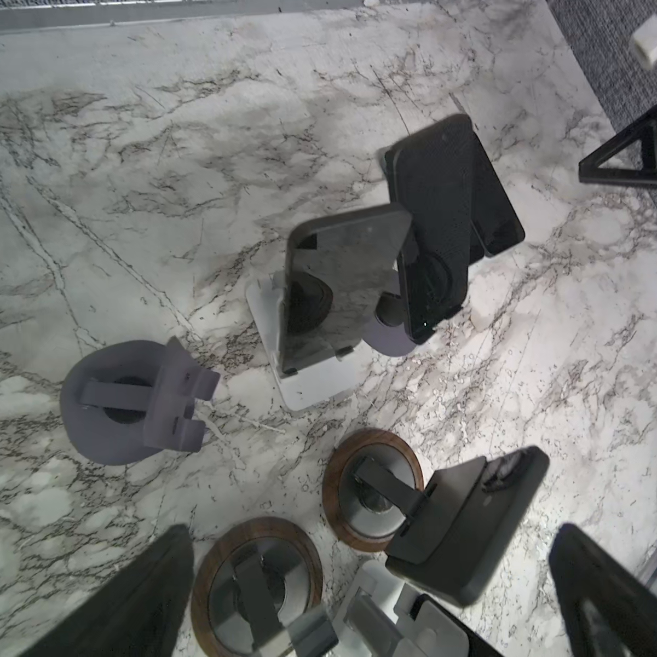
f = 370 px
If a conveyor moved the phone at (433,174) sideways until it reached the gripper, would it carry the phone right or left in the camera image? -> Left
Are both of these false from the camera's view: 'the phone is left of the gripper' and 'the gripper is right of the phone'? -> Yes
